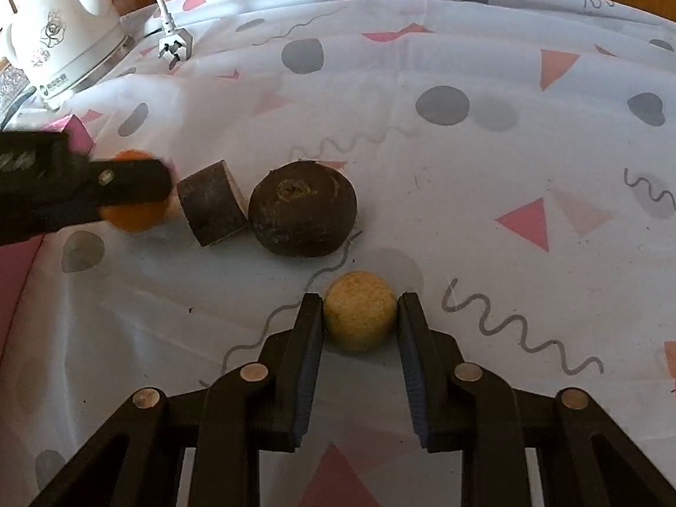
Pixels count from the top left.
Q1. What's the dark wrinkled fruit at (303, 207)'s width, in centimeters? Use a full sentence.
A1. To fit around the dark wrinkled fruit at (303, 207), the fingers should spread 4.3 centimetres.

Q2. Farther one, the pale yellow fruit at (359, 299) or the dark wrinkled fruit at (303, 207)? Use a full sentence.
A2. Of the pale yellow fruit at (359, 299) and the dark wrinkled fruit at (303, 207), the one with the larger depth is the dark wrinkled fruit.

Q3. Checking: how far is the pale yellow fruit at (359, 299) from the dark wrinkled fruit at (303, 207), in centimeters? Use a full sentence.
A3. Measured point to point, the pale yellow fruit at (359, 299) and the dark wrinkled fruit at (303, 207) are 4.2 centimetres apart.

